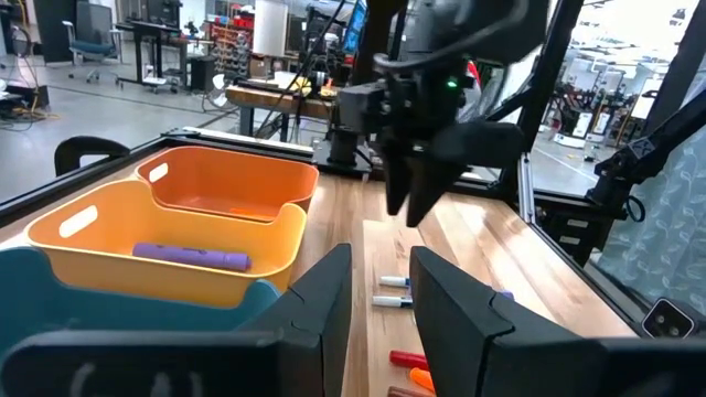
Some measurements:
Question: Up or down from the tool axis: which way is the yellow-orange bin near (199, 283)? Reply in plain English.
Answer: Move the gripper down.

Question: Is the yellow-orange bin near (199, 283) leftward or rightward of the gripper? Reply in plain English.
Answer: My answer: left.

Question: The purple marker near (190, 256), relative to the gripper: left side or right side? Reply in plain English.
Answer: Left, that's it.

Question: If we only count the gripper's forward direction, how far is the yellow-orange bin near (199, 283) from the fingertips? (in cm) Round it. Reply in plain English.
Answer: Still 13 centimetres.

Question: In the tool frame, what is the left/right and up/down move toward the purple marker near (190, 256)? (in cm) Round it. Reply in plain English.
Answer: The gripper should go 18 centimetres to the left and 12 centimetres down.

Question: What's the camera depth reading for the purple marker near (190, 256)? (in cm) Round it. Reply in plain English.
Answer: It's about 36 centimetres away.

